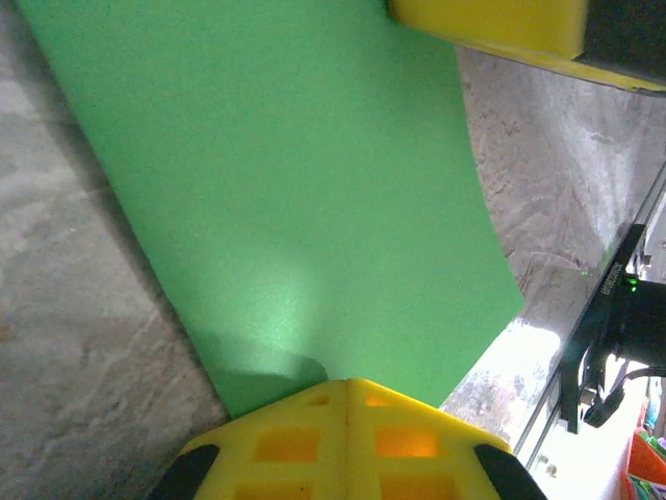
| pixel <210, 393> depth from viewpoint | 2.8 in. |
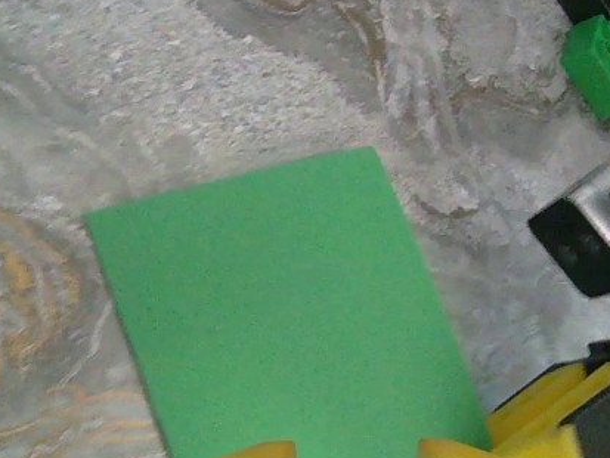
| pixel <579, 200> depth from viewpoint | 7.7 in. |
